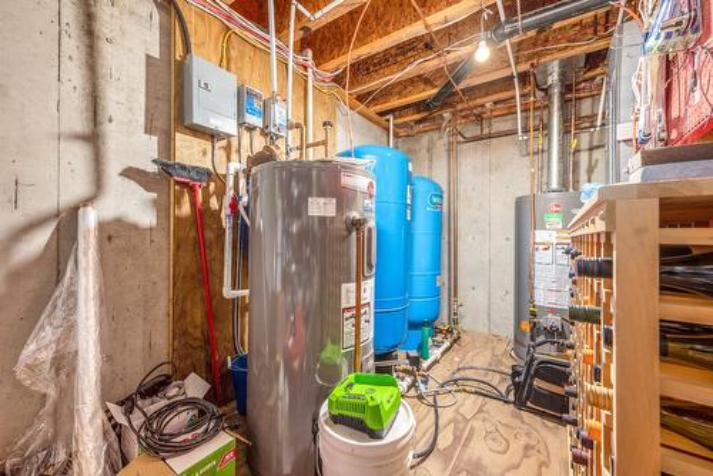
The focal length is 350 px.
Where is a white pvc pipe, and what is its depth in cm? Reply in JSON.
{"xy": [228, 235], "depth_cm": 175.3}
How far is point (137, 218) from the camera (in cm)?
159.7
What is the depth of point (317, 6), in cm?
195.9
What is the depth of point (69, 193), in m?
1.41
